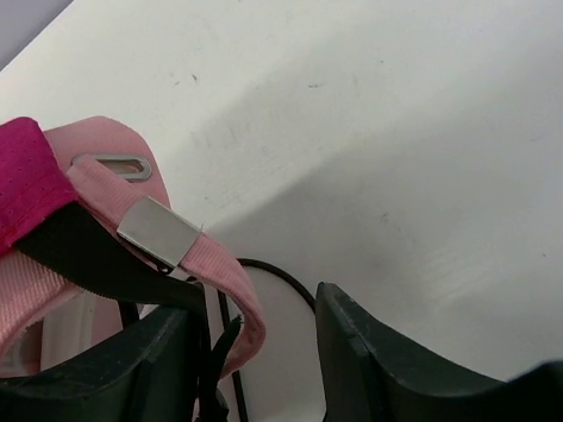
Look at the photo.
please estimate depth for pixel column 530, row 348
a: 10.7 cm
b: 16.0 cm
c: 23.8 cm
d: 35.6 cm
c

How far does the camera sit from pixel column 14, row 155?
a: 5.8 cm
b: 2.6 cm
c: 12.6 cm
d: 1.2 cm
c

I'm trying to tell which is farther from the camera, pixel column 317, row 188 or pixel column 70, row 375.
a: pixel column 70, row 375
b: pixel column 317, row 188
b

